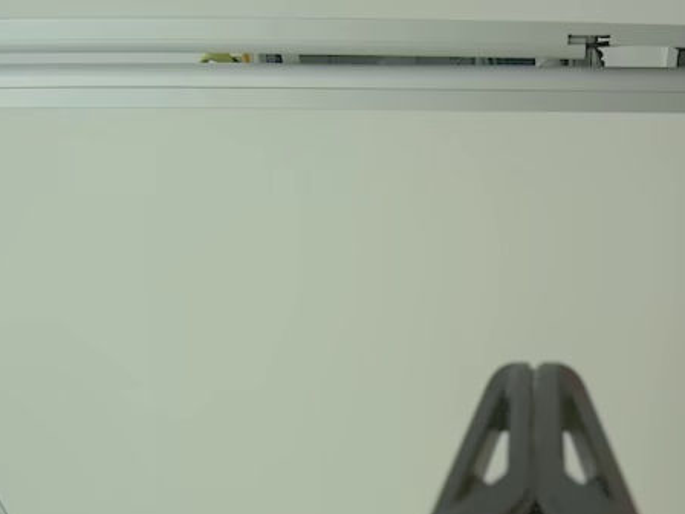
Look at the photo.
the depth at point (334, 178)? The depth of point (334, 178) is 0.754 meters.
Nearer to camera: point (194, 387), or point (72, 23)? Measured from the camera, the closer of point (194, 387) and point (72, 23) is point (72, 23).
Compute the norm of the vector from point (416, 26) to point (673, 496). The segment joining point (416, 26) and point (673, 496) has a length of 0.627 meters.
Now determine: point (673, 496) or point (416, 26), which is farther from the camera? When point (673, 496) and point (416, 26) are compared by camera distance, the farther is point (673, 496).
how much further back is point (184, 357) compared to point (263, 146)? The depth offset of point (184, 357) relative to point (263, 146) is 0.162 meters.
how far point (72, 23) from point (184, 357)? In the real scene, point (72, 23) and point (184, 357) are separated by 0.358 meters, point to point.
